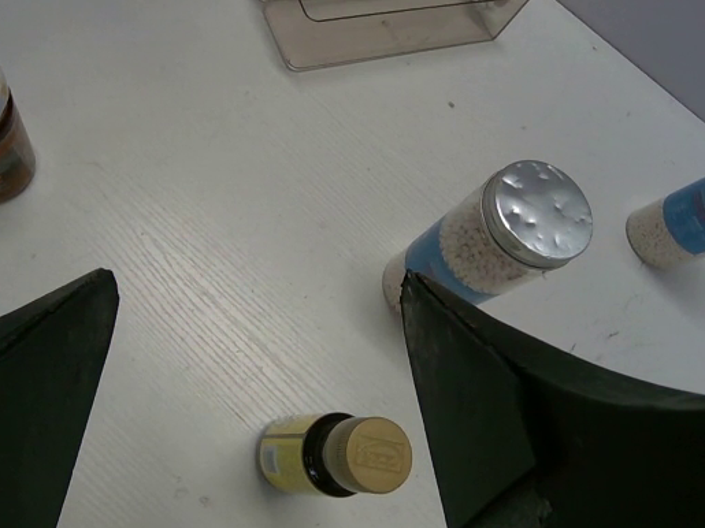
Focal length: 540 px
Question: Is the gripper to the left of the tan-topped cap at (367, 452) in the image? (yes/no)
Answer: Yes

